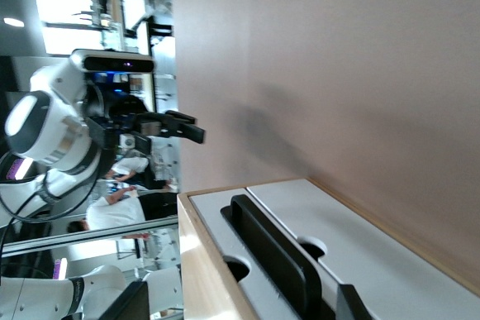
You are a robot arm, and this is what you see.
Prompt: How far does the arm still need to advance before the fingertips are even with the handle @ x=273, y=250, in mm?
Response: about 124 millimetres

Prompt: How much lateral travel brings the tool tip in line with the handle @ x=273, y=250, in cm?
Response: right 2 centimetres

